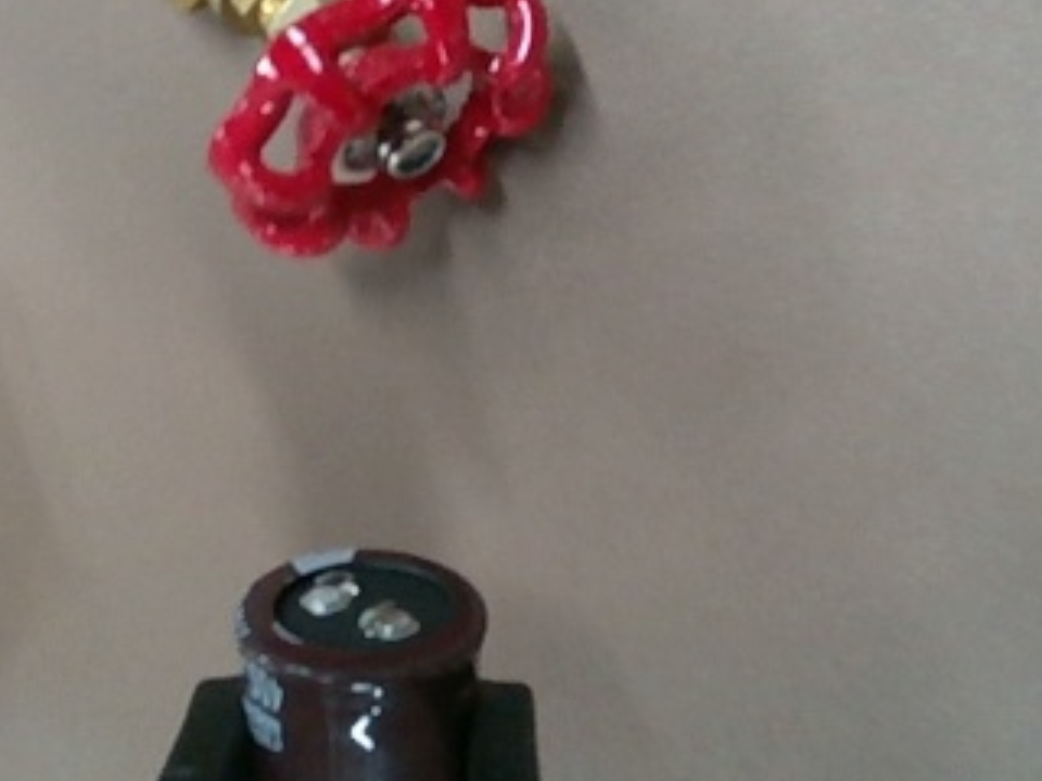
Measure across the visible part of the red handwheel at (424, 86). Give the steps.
Actual size ≈ 4.7 cm
Edge pixels: (232, 194), (545, 19)
Size in the image = √((545 - 232)² + (194 - 19)²) = 359 px
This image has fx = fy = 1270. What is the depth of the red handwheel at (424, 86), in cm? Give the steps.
Depth = focal length × actual size / size in the image = 1270 × 4.7 / 359 = 16.6 cm
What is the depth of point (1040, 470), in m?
0.18
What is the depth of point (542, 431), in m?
0.20
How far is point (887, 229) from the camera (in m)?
0.18
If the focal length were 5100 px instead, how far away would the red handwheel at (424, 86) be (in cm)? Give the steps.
Depth = focal length × actual size / size in the image = 5100 × 4.7 / 359 = 66.8 cm
